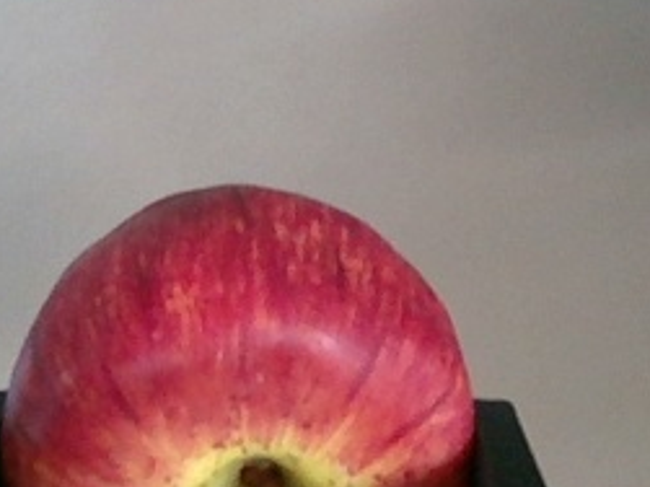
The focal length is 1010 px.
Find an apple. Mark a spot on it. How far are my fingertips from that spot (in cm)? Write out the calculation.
Where the fingertips would meet: at (242, 476), depth ≈ 16.4 cm
Apple: at (236, 441), depth ≈ 12.4 cm
Ahead = object depth − fingertip depth = 12.4 − 16.4 = -4.0 cm
Right of the fingertips ≈ 0.2 cm
Down from the fingertips ≈ -1.9 cm
Distance = √(ahead² + right² + down²) = √((-4.0)² + 0.2² + (-1.9)²) = 4.4 cm
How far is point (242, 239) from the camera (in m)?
0.135
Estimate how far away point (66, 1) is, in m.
0.375
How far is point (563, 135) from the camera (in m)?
0.389
